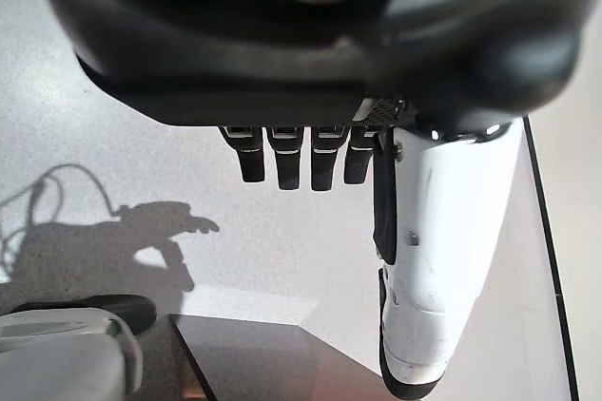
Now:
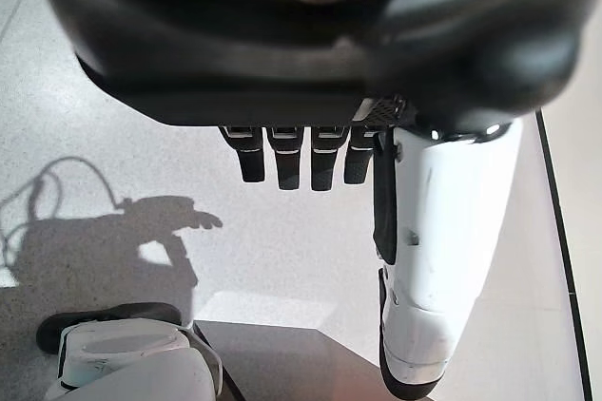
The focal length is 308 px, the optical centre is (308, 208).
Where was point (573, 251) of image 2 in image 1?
[559, 254]
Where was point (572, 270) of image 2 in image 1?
[558, 272]
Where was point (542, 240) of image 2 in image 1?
[529, 242]
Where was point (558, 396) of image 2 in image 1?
[545, 397]
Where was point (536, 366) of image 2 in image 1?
[523, 366]
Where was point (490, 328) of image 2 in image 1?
[476, 328]
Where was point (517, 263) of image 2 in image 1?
[504, 264]
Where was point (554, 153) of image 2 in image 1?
[541, 156]
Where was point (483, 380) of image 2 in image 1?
[468, 380]
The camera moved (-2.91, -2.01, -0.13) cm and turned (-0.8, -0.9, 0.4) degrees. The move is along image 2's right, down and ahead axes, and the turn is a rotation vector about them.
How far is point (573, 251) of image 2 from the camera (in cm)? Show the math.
In image 1: (559, 254)
Lens distortion: small
Without the rotation = (559, 254) rotated by (0.8, 0.9, -0.4) degrees = (567, 248)
Parallax in x = 567 - 573 = -6 px, too small to triangulate
Estimated depth ≈ 150.7 cm
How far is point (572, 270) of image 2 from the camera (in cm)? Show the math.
In image 1: (558, 272)
Lens distortion: small
Without the rotation = (558, 272) rotated by (0.8, 0.9, -0.4) degrees = (566, 267)
Parallax in x = 566 - 572 = -6 px, too small to triangulate
Estimated depth ≈ 149.8 cm
